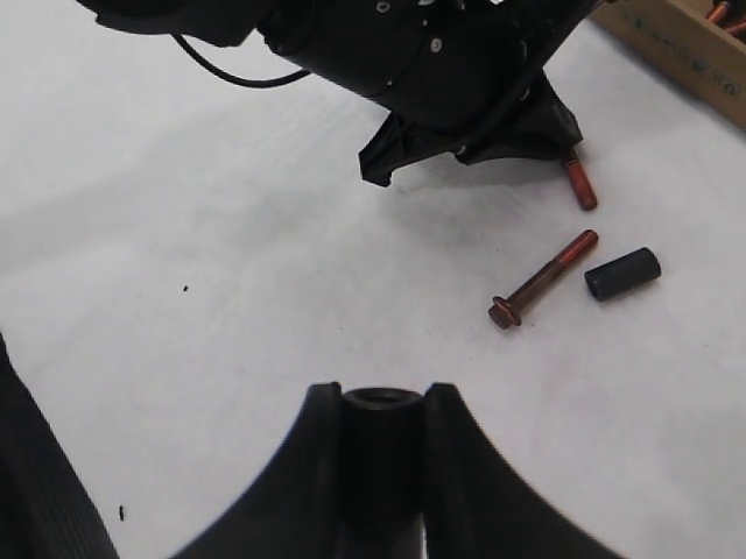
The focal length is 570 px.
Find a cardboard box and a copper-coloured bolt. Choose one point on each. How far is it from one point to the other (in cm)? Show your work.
Cardboard box: at (669, 32), depth ≈ 31.9 cm
Copper-coloured bolt: at (571, 162), depth ≈ 33.1 cm
Offset across the image ≈ 8.6 cm
Depth offset = 33.1 - 31.9 = 1.2 cm
Distance = √(offset across the image² + depth offset²) = √(8.6² + 1.2²) = 8.7 cm
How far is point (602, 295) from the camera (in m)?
0.301
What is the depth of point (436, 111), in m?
0.259
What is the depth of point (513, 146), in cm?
30.8
